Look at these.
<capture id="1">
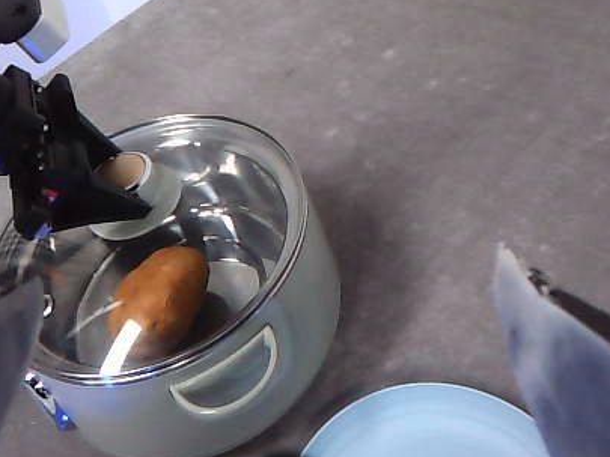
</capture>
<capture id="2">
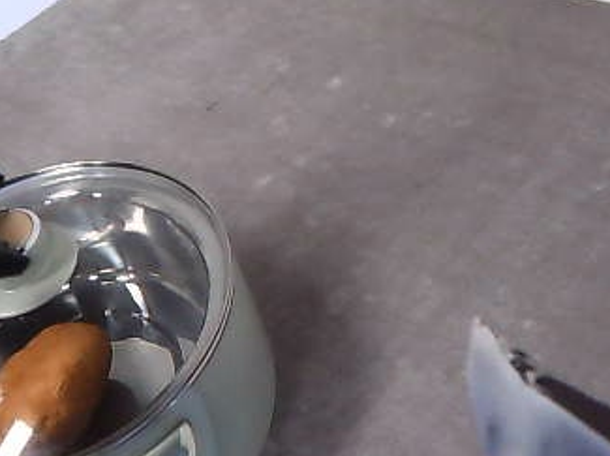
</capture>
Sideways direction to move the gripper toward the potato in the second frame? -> Left
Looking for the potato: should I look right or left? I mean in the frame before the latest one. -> Left
